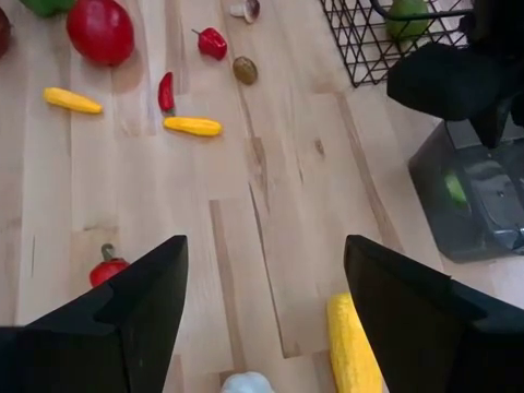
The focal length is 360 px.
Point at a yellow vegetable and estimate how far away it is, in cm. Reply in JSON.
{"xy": [60, 97], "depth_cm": 36.8}
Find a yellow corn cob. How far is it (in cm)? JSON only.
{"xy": [354, 361], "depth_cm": 28.4}
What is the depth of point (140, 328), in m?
0.07
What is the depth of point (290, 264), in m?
0.34
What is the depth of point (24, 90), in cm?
38.4
